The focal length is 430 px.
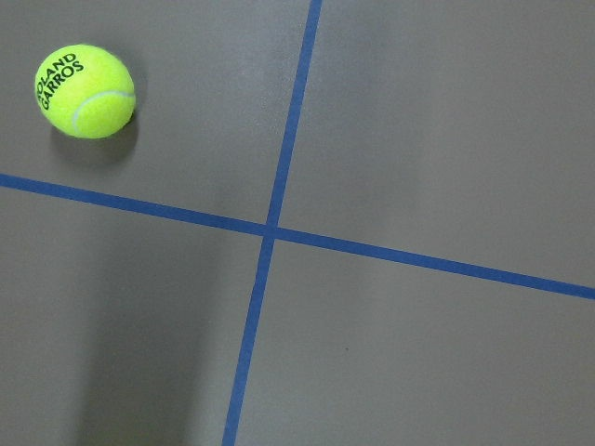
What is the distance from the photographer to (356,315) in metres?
0.357

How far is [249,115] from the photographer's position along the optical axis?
368mm

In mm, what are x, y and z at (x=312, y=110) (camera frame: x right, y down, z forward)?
(14, -97, 373)

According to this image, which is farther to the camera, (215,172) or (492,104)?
(492,104)

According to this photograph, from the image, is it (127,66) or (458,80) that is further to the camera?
(458,80)

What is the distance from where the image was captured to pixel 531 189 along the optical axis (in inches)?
15.03

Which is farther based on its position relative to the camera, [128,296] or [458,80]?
[458,80]

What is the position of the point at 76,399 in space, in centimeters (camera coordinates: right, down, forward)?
(-17.1, 13.8, 33.5)

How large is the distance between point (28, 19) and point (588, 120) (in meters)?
0.501

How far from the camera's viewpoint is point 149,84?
0.363 m

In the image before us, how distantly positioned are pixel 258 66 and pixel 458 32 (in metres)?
0.185

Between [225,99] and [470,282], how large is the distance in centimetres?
26.1

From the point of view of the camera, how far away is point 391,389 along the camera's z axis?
0.353 metres

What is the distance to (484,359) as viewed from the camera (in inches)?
14.22

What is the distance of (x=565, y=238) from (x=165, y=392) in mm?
364

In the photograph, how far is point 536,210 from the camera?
0.380 m

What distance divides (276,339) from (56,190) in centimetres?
21.6

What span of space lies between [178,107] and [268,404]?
25.6 centimetres

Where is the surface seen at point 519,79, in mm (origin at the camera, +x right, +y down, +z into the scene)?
(203, -130, 392)

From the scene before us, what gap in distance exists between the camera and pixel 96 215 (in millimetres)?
350

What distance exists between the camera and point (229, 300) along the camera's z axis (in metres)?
0.350
